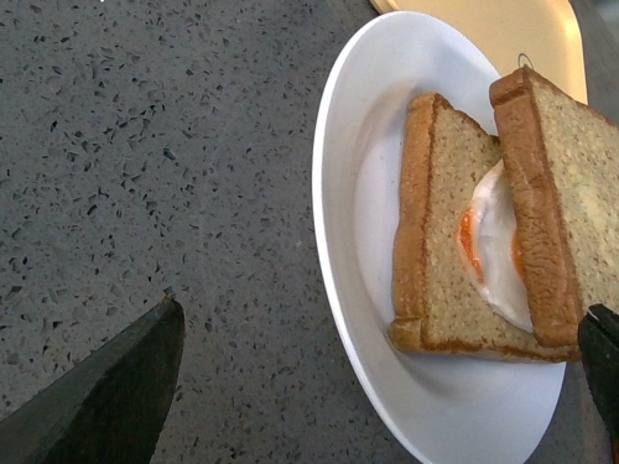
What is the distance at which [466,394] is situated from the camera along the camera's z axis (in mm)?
209

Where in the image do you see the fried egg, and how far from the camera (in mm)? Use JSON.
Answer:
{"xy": [495, 245], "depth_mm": 208}

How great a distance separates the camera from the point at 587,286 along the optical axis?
0.594 feet

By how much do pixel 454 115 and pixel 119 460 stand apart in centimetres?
19.4

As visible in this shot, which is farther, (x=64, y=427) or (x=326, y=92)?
(x=326, y=92)

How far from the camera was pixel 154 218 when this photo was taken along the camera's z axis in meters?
0.14

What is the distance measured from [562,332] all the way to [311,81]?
0.451 feet

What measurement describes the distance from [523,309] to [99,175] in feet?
0.57

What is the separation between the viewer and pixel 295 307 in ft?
0.57

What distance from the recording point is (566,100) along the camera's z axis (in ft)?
0.71

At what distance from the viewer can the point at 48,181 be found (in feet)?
0.41

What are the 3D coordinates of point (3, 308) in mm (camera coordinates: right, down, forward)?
(-70, 17, 116)

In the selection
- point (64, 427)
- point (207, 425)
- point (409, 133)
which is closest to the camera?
point (64, 427)

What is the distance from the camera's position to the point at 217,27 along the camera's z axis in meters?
0.17

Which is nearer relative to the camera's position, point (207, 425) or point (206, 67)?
point (207, 425)

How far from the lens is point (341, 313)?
0.481 ft

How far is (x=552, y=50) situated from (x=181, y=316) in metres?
0.45

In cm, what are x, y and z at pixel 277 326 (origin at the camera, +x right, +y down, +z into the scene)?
(-1.0, 3.1, 16.6)
